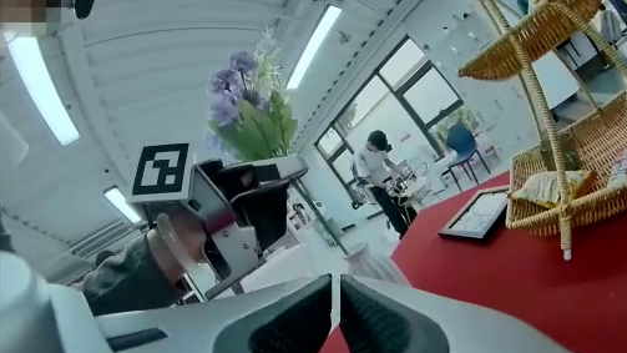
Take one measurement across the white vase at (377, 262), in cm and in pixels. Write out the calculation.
Physical span ≈ 6.5 cm
Endpoints: (344, 256), (398, 266)
Span in pixels = √((398 - 344)² + (266 - 256)²) = 55 px
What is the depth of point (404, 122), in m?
3.375
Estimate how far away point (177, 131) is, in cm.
203.5
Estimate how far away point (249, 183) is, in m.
0.182
